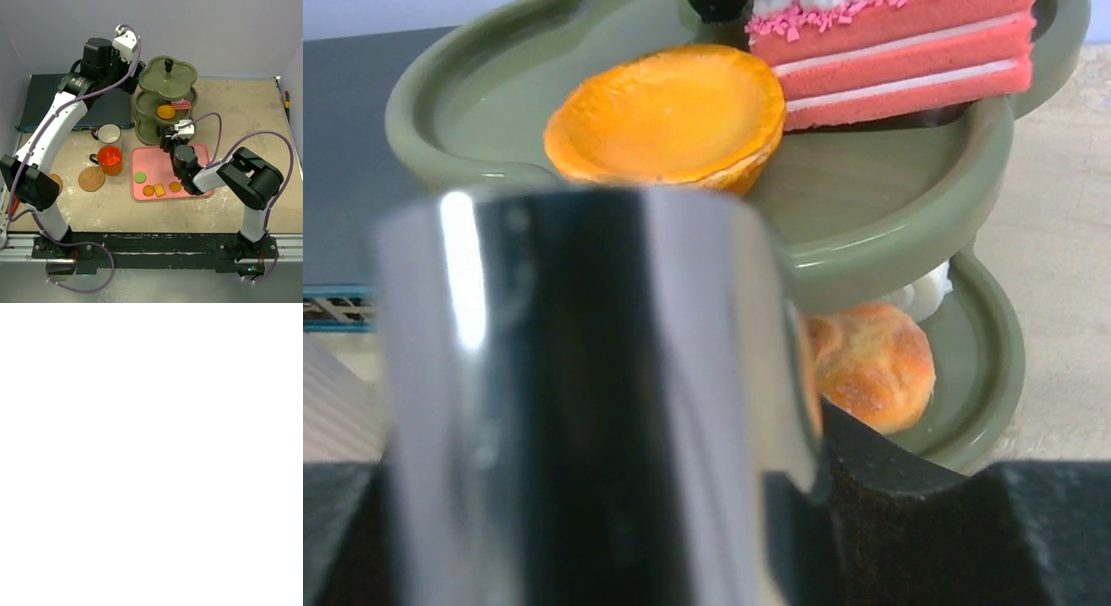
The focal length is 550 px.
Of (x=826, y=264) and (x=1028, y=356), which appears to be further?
(x=1028, y=356)

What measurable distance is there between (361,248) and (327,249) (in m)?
0.023

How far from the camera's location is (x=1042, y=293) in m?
0.276

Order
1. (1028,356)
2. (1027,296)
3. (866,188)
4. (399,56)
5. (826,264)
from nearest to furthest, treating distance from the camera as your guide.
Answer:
(826,264) → (866,188) → (1028,356) → (1027,296) → (399,56)

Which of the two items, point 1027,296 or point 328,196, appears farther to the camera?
point 328,196

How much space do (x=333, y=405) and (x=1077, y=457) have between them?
0.328 meters

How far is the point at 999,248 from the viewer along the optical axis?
0.297 metres

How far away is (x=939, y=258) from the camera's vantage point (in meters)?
0.126

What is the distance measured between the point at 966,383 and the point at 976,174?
14.6cm

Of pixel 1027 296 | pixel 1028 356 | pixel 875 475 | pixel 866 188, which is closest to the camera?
pixel 875 475

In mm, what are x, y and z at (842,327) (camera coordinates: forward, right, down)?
(235, 58, 11)

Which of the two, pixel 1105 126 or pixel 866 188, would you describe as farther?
pixel 1105 126

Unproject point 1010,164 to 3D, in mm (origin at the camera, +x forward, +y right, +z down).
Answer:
(335, 186, -85)

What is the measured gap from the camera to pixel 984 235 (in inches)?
11.98

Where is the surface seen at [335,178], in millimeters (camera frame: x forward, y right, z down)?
(354, -241, -81)

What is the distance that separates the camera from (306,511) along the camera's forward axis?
40 mm

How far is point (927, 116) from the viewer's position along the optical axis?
15.6cm

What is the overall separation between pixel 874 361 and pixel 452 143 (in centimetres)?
18.0

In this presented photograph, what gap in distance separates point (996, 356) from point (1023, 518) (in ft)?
0.798

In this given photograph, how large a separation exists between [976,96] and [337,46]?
1.771 ft

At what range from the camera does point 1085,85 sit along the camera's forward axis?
0.371 metres

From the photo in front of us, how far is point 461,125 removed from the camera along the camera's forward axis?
0.665 feet

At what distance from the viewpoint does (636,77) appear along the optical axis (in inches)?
6.13
